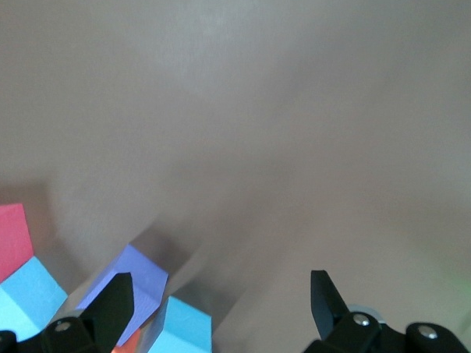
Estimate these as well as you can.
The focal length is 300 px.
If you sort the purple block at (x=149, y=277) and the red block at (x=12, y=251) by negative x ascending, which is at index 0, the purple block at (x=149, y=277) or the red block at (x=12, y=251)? the purple block
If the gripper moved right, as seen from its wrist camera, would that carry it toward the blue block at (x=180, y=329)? no
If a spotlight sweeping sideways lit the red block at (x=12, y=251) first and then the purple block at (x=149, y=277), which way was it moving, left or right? right
